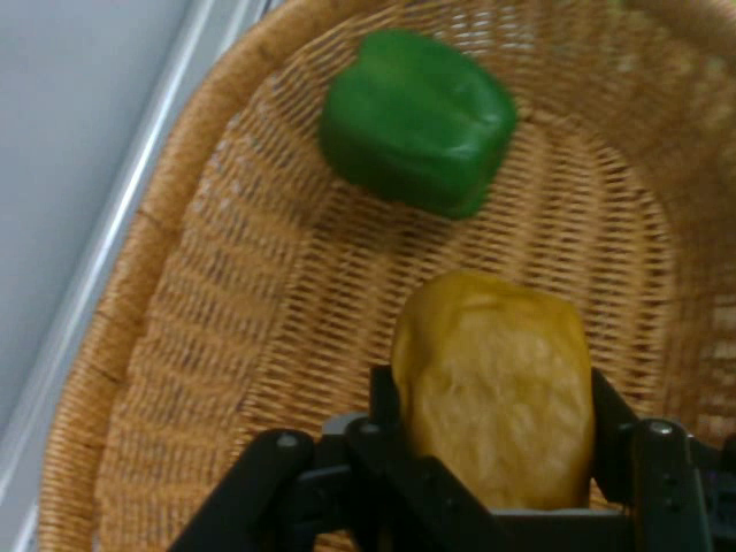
What's the distance to the yellow pepper at pixel 495,384 from the camera position, in inches? 5.9 in
Estimate the distance that separates point 505,53 and the green pepper at pixel 415,121. (in inches) 3.0 in
Not the pixel distance, the real one: how far is the yellow pepper at pixel 495,384 from point 437,431, in inches? 0.6 in
How far is the green pepper at pixel 415,121 from me, looking through this camera, in inches? 10.8 in
distance from camera to point 505,53, in inches? 12.6 in
